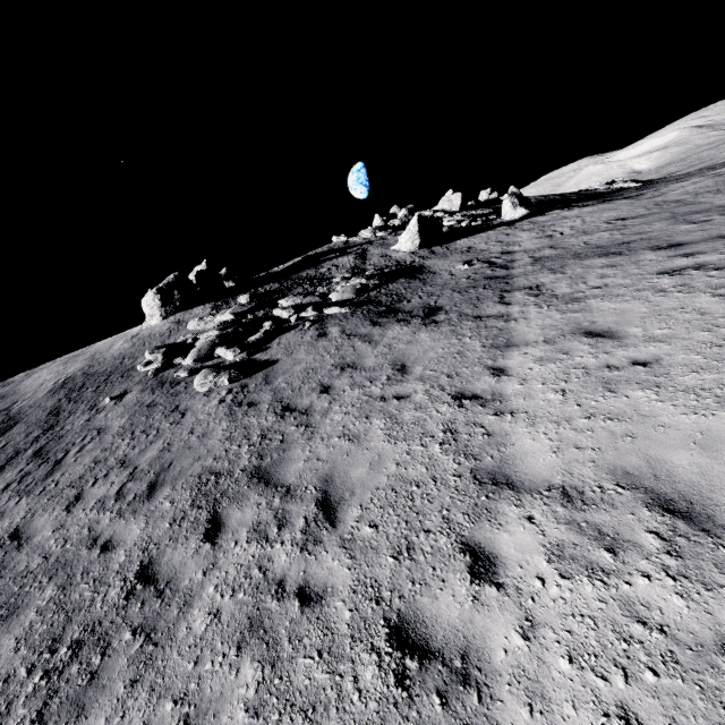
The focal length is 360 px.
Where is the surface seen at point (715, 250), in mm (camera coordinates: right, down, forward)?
(7932, -2508, 8148)

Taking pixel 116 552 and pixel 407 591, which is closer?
pixel 407 591

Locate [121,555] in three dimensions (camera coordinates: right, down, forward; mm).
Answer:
(-3883, 3116, 5848)

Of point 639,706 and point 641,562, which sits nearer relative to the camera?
point 639,706

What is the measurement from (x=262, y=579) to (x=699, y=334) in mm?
7327

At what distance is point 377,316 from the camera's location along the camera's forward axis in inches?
518

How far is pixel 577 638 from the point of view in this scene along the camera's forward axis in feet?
9.64

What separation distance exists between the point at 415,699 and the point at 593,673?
1404 mm

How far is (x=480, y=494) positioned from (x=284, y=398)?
5.87m

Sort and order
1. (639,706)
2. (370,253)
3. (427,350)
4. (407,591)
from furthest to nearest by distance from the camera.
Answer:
(370,253)
(427,350)
(407,591)
(639,706)

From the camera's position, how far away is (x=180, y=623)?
4.49 meters

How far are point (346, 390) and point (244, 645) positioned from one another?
5.48 meters

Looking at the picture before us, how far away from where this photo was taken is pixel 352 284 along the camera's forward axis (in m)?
17.0

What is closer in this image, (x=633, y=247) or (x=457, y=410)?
(x=457, y=410)

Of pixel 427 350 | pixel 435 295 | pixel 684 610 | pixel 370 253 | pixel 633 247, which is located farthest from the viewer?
pixel 370 253

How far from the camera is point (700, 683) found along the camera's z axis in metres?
2.43

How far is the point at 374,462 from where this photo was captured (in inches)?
235

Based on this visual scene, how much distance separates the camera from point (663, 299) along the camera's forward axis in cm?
712

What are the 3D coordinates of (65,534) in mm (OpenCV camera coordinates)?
(-5566, 3212, 6785)

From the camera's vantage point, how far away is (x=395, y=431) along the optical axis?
6547 millimetres

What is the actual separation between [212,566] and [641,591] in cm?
503

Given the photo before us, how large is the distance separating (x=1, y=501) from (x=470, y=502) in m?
10.8

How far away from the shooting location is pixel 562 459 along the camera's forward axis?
4578 millimetres
